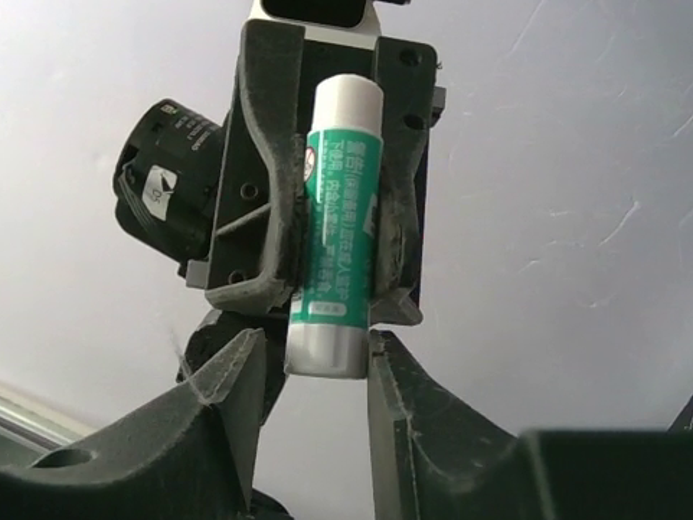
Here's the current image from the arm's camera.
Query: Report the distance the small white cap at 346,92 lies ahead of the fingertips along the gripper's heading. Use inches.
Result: 2.0
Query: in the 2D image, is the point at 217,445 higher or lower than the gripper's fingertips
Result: lower
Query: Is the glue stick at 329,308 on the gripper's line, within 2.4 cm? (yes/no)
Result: yes
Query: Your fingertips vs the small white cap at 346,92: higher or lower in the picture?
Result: lower
